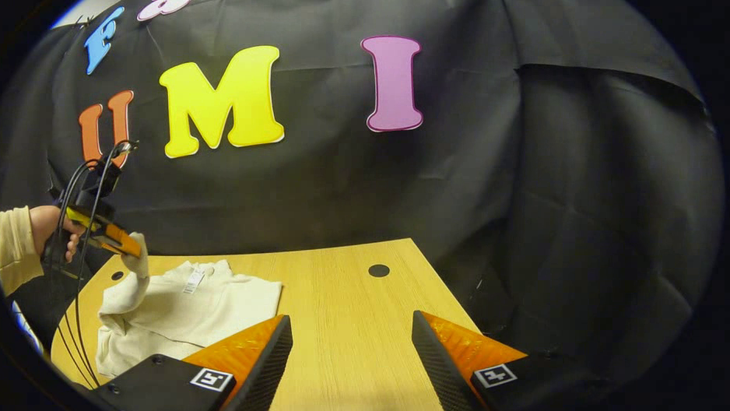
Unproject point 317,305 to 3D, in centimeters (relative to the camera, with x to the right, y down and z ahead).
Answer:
(-10.8, 26.3, 53.1)

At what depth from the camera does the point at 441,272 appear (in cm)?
94.4

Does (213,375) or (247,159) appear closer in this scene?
(213,375)

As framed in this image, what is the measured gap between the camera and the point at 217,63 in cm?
49.2

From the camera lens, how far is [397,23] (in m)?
0.544

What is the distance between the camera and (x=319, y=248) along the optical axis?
795mm

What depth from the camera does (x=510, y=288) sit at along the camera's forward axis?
743mm

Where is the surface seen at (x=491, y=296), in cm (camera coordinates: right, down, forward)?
(51.0, 41.1, 85.1)

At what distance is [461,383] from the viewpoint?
2.67 inches

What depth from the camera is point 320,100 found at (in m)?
0.605

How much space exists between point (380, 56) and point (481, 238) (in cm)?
79.1

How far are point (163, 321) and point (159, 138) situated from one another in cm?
57.0

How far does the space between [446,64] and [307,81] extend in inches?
16.33

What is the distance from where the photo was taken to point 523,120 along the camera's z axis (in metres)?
0.669

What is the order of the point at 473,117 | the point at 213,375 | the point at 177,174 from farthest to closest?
the point at 473,117
the point at 177,174
the point at 213,375

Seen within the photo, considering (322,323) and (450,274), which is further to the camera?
(450,274)

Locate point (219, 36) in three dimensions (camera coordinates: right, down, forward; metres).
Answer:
(-0.402, -0.545, 0.456)

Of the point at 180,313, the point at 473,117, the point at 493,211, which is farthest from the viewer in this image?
the point at 493,211

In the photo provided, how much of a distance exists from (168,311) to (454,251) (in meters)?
0.957

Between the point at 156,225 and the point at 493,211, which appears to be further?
the point at 493,211

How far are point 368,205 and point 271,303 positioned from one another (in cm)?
42.7

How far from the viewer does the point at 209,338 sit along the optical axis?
1.208ft

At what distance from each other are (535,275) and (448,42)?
86.3cm
